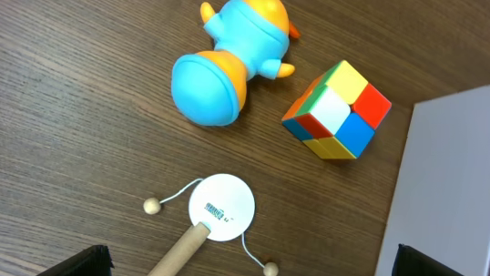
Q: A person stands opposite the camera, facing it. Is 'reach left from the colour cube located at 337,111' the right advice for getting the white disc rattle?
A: No
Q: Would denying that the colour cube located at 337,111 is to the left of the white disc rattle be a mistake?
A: No
